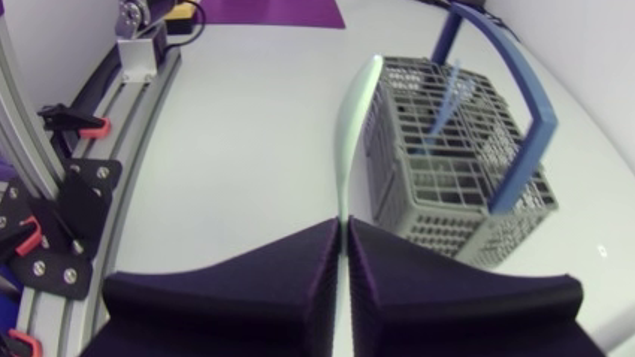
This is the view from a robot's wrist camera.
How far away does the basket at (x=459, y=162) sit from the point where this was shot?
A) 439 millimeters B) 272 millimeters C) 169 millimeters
B) 272 millimeters
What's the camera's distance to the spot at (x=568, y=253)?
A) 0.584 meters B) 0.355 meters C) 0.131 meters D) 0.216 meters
B) 0.355 meters
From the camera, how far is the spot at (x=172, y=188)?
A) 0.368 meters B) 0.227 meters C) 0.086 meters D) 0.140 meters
A) 0.368 meters
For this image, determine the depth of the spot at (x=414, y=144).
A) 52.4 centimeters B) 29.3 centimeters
B) 29.3 centimeters
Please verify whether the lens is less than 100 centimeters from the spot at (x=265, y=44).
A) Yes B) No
A) Yes
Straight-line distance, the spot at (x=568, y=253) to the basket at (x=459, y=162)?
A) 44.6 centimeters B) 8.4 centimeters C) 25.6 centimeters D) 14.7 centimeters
C) 25.6 centimeters
